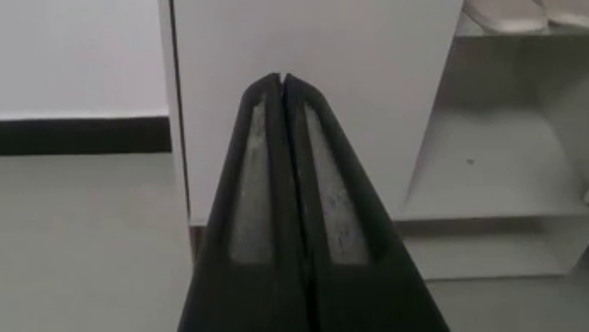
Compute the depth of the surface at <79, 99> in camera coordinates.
Its depth is about 71.5 cm.
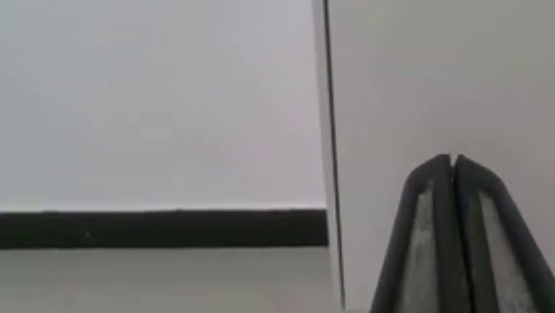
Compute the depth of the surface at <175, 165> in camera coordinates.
Its depth is about 87.9 cm.
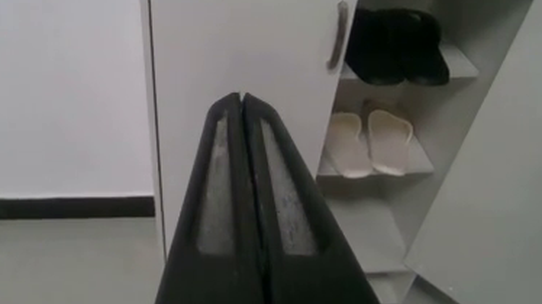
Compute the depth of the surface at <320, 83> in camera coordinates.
Its depth is about 56.0 cm.
